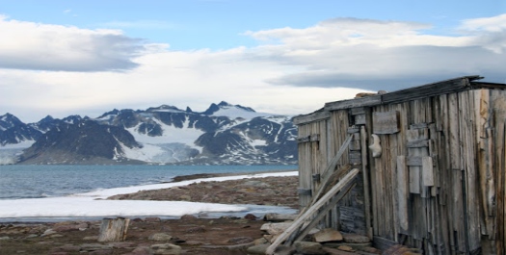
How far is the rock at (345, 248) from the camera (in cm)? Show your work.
Opposite edges: (337, 247), (353, 249)
Physical span: about 33.6 cm
Span in the image = sqrt((353 - 337)^2 + (249 - 247)^2) = 16 px
Focal length: about 650 px
Distance from the camera = focal length * physical span / span in the image = 650 * 33.6 / 16 = 1365.0 cm
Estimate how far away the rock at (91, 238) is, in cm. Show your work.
Opposite edges: (82, 238), (97, 238)
Physical span: about 38.9 cm
Span in the image = 97 - 82 = 15 px
Distance from the camera = focal length * physical span / span in the image = 650 * 38.9 / 15 = 1685.7 cm
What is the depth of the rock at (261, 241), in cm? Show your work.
Opposite edges: (253, 243), (267, 239)
Physical span: about 32.5 cm
Span in the image = sqrt((267 - 253)^2 + (243 - 239)^2) = 15 px
Distance from the camera = focal length * physical span / span in the image = 650 * 32.5 / 15 = 1408.3 cm
